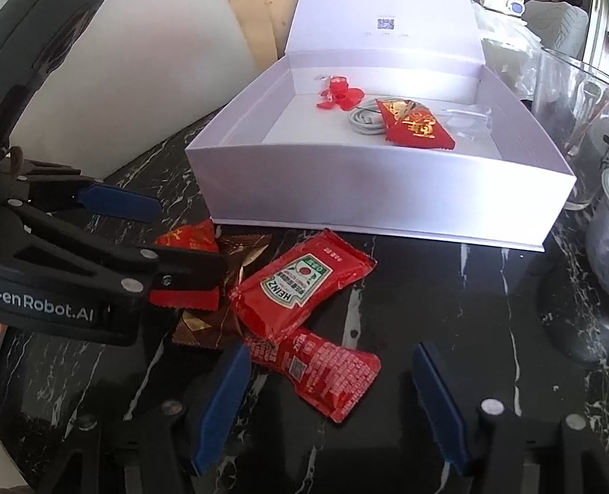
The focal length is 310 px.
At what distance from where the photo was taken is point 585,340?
0.110 metres

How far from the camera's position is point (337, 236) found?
0.172 m

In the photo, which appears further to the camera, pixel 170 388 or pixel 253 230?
pixel 253 230

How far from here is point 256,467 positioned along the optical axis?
10.4cm

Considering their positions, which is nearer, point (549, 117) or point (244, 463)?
point (244, 463)

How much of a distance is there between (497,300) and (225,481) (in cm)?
16.0

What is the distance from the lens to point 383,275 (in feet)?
0.526

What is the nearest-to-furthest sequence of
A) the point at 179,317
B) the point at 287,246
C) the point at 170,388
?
1. the point at 170,388
2. the point at 179,317
3. the point at 287,246

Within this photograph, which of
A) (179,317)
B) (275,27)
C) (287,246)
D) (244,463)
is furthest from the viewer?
(275,27)

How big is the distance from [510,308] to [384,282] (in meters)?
0.072

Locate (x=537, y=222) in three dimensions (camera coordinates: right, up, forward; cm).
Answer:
(13.4, 1.6, 14.2)

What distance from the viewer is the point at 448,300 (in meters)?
0.144

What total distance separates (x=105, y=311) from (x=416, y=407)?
0.122 m

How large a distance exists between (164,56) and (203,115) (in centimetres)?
9.4

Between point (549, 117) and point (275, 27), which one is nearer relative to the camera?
point (549, 117)

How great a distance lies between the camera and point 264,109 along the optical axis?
261mm

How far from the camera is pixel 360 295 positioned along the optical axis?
15.4cm

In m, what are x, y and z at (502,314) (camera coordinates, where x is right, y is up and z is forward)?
(0.102, -0.034, 0.134)

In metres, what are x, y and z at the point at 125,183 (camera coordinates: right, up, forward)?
(-0.182, 0.066, 0.271)

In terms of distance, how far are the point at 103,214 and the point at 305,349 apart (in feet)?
0.475

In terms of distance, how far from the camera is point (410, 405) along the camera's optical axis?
0.114 meters

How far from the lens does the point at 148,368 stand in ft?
0.461

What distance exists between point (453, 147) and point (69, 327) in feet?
0.808
